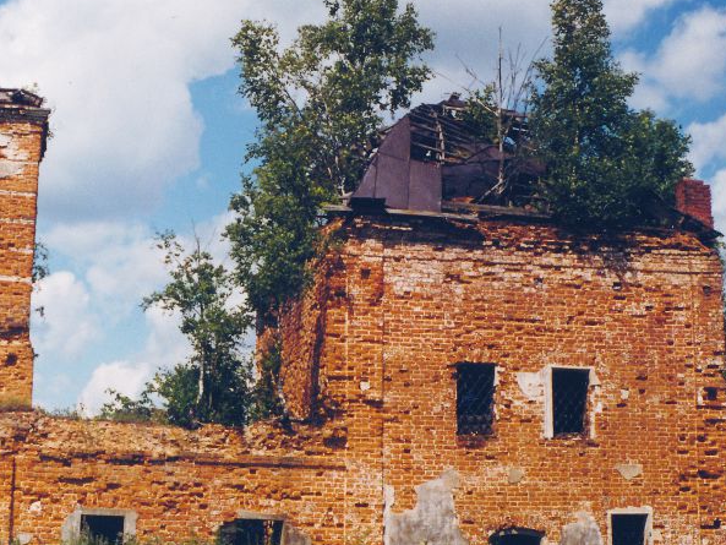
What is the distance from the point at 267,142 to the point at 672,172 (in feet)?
26.8

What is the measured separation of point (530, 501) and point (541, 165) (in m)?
5.27

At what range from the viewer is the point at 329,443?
13752mm

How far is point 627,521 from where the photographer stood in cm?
1455

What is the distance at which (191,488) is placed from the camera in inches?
528

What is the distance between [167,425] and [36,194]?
4220 millimetres

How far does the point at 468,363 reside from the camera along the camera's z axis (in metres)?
14.4

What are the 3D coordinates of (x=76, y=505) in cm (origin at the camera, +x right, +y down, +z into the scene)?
(-373, 303, 1310)

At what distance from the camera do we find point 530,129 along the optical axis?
16.7 m

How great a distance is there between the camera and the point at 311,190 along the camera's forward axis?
1665 centimetres

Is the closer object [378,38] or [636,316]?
[636,316]

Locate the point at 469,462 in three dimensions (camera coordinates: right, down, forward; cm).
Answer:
(147, 263, 1402)

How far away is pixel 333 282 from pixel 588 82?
5868mm

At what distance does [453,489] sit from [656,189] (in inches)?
229

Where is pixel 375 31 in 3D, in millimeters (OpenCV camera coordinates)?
(244, -4834, 20391)

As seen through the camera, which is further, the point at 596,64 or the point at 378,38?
the point at 378,38

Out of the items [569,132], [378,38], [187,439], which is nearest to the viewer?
[187,439]

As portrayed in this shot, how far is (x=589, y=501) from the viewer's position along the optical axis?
1429 centimetres

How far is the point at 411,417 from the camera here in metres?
14.0

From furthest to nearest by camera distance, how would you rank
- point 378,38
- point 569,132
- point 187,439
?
point 378,38
point 569,132
point 187,439

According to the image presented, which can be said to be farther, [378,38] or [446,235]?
[378,38]

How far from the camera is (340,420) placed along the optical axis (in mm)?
13829

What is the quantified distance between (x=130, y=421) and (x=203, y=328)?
3968 millimetres
